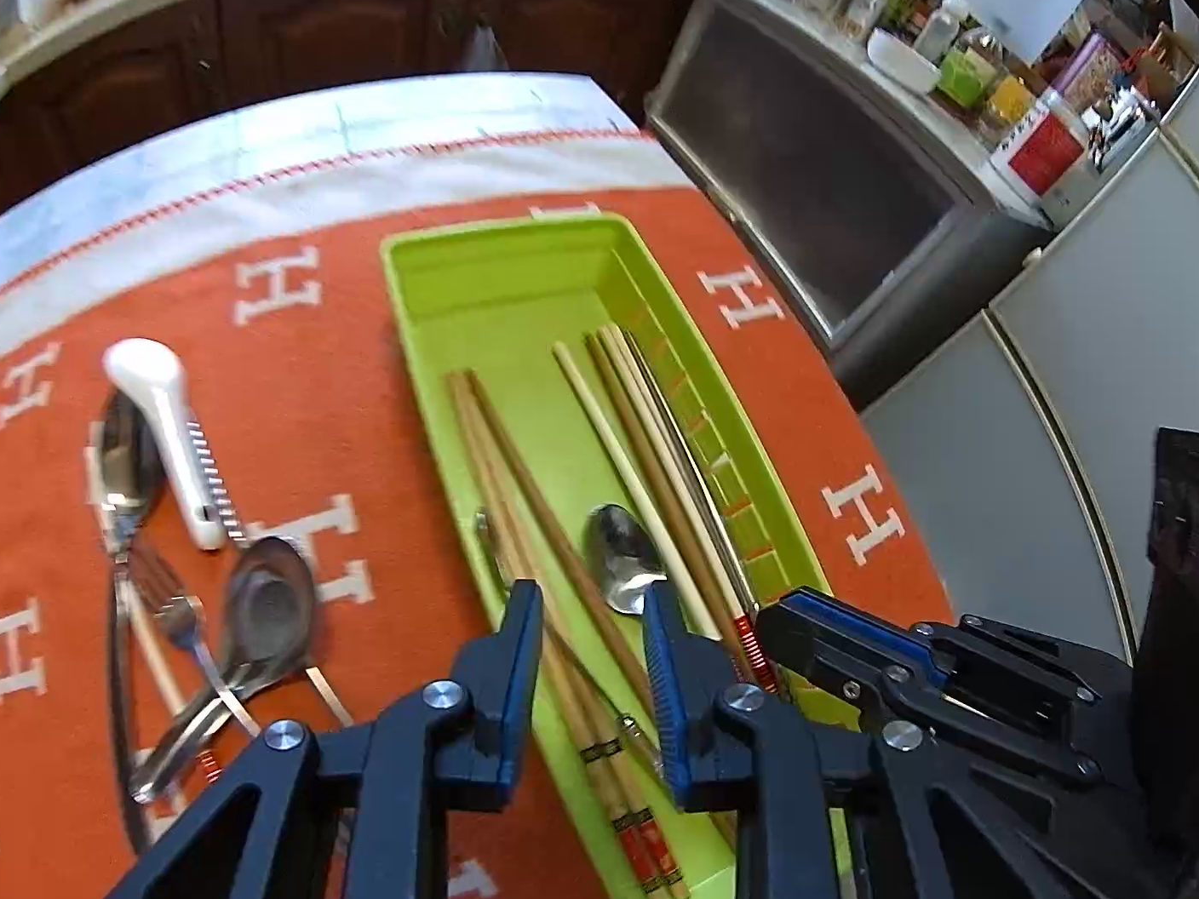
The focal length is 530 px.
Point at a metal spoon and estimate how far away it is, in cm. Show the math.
Pixel: (622, 555)
Endpoints: (593, 575), (652, 543)
Span in the image = √((652 − 593)² + (575 − 543)²) = 67 px
Actual span ≈ 2.6 cm
Distance = focal length × actual span / span in the image = 530 × 2.6 / 67 = 20.6 cm
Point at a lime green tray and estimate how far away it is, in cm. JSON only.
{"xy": [484, 297], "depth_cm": 24.3}
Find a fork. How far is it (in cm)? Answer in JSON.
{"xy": [158, 586], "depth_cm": 15.5}
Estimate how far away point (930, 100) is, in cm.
48.5
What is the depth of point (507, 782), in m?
0.07
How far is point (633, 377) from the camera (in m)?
0.24
